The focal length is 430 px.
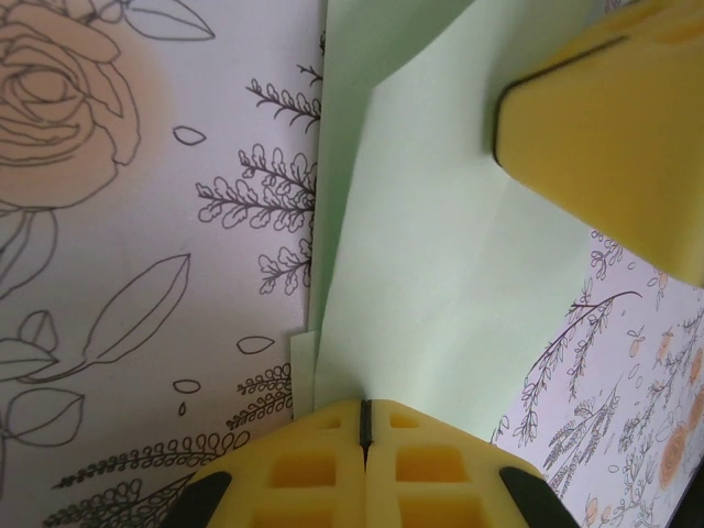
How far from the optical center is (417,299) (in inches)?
3.59

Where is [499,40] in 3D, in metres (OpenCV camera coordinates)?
(0.027, -0.042, 0.080)

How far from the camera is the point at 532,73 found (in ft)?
0.266

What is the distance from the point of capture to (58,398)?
0.060 metres

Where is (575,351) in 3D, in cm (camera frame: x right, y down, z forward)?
(8.0, 3.2, 15.6)

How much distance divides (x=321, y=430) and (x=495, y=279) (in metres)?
0.058

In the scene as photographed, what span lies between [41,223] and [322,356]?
5.2 cm

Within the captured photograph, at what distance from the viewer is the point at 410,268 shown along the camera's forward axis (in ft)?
0.288

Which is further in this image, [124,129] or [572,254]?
[572,254]

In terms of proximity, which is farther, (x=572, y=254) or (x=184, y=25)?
(x=572, y=254)

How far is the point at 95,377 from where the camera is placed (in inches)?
2.47

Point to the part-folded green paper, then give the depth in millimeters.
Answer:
[440,275], 93 millimeters

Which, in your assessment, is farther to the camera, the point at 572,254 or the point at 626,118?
the point at 572,254

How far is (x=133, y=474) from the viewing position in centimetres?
6.8

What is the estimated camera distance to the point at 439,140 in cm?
8.2

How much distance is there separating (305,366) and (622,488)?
0.209 meters

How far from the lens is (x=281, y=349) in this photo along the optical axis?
3.19 inches
